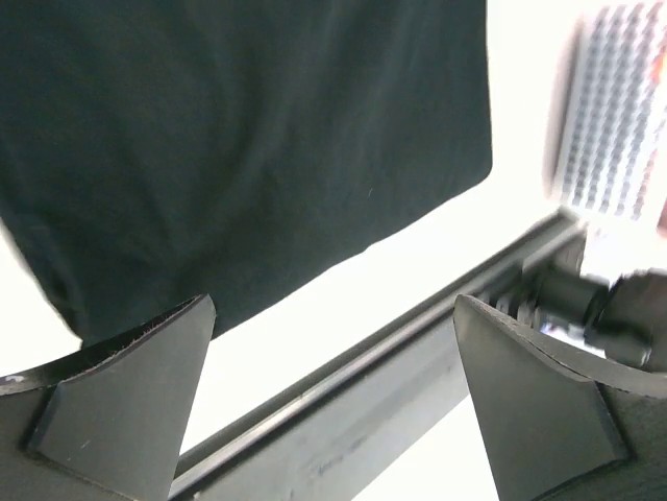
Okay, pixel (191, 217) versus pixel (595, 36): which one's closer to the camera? pixel (191, 217)
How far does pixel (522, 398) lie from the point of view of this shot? around 9.4 centimetres
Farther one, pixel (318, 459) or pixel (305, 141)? pixel (318, 459)
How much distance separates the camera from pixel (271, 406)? around 27.4 centimetres
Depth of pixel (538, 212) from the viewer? around 41.8 centimetres
